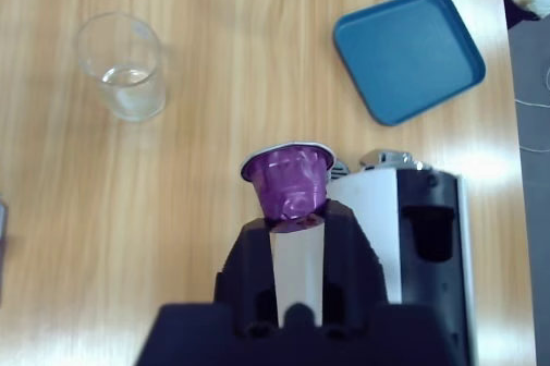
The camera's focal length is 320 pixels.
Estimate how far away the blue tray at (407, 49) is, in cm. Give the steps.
Real size ≈ 16.7 cm
Edge pixels: (384, 3), (435, 104)
Size in pixels = √((435 - 384)² + (104 - 3)²) = 113 px
Distance = focal length · real size / size in pixels = 320 · 16.7 / 113 = 47.3 cm
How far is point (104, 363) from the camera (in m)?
0.33
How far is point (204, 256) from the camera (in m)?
0.37
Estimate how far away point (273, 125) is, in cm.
41.0
